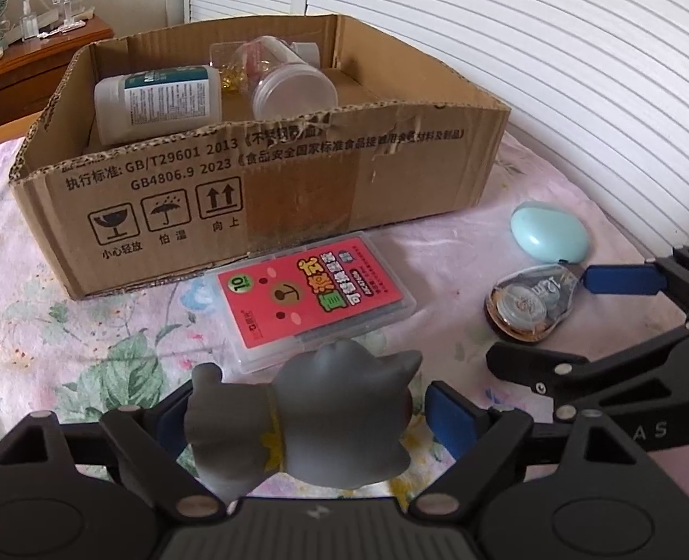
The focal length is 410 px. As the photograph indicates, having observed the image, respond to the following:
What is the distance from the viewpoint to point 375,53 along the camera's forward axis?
314 millimetres

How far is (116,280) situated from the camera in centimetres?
17.4

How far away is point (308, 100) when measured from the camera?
9.07 inches

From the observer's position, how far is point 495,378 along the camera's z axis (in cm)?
17.9

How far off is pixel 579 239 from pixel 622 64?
0.902 feet

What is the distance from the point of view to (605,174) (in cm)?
40.2

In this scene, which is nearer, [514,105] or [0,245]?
[0,245]

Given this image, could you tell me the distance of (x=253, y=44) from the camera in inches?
10.37

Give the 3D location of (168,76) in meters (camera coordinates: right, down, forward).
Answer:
(-0.109, -0.130, 0.218)

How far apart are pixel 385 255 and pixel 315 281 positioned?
0.162ft

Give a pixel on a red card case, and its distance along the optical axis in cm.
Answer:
(317, 300), 18.3 cm

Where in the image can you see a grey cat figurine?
[322,415]

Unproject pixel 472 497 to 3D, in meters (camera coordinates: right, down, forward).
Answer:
(0.023, 0.038, 0.061)

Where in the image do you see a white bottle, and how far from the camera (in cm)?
(158, 100), 21.7 cm

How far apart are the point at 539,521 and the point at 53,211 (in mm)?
182

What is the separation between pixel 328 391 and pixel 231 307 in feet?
0.251

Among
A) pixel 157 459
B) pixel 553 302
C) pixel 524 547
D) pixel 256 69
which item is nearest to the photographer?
pixel 524 547

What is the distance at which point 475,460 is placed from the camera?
7.3 centimetres

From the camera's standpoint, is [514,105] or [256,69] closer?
[256,69]

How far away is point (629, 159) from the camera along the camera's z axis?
36.8 cm

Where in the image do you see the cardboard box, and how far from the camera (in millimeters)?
[268,185], 176 millimeters

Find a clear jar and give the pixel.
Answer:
[290, 81]
